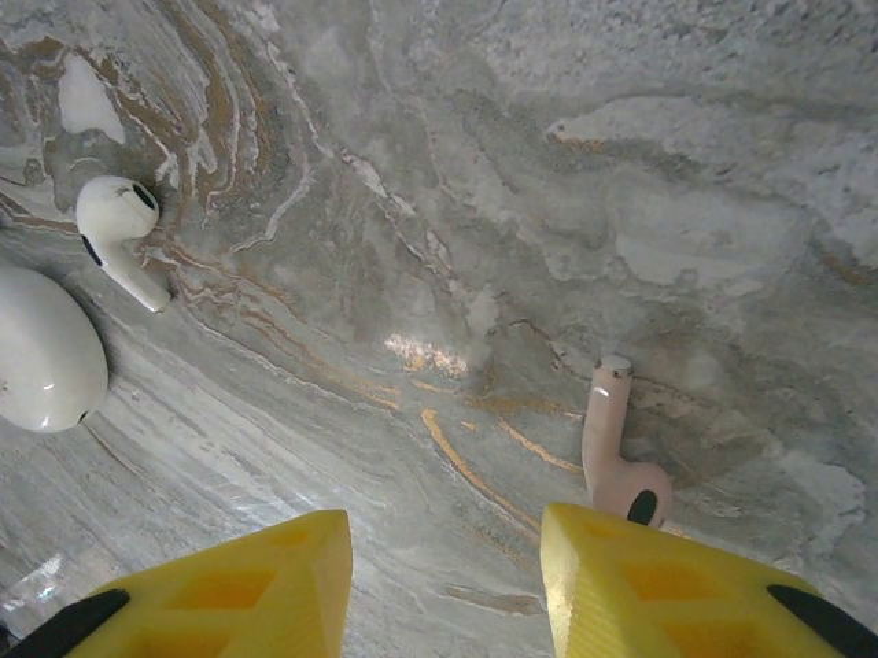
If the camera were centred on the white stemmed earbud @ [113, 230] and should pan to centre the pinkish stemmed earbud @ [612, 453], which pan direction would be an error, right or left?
left
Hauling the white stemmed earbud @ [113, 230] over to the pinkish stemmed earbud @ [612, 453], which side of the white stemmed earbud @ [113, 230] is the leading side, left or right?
right
